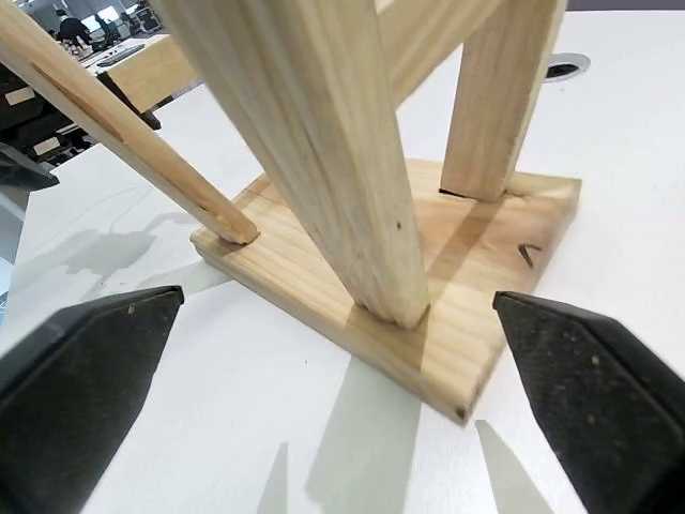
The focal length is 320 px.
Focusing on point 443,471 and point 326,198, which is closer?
point 326,198

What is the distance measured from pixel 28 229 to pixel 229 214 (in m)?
0.437

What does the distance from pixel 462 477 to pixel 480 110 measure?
0.161 metres

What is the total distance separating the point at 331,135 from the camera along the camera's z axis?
72 millimetres

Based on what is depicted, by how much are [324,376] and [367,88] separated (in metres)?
0.134

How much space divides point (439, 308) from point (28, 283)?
419 mm

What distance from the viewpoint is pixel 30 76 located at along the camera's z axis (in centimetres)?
13.7

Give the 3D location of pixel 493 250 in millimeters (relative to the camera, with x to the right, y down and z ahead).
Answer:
(78, -13, 165)

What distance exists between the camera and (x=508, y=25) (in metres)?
0.128

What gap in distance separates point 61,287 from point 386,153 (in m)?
0.364

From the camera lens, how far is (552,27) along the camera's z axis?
12.4cm

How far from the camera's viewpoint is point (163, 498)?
0.485 ft

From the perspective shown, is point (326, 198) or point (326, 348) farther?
point (326, 348)

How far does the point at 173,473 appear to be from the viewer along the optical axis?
15.4cm

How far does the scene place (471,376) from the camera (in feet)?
0.411

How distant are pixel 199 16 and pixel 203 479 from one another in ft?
0.559

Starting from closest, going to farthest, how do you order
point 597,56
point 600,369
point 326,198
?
point 600,369 → point 326,198 → point 597,56

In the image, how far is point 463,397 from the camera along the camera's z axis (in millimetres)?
122

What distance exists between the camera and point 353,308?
16.2 cm

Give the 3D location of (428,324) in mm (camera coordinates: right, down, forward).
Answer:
(39, 22, 145)

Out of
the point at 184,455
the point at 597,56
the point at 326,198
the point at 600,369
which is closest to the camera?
the point at 600,369

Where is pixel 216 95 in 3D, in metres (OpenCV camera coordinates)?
(-0.032, -0.046, 0.083)
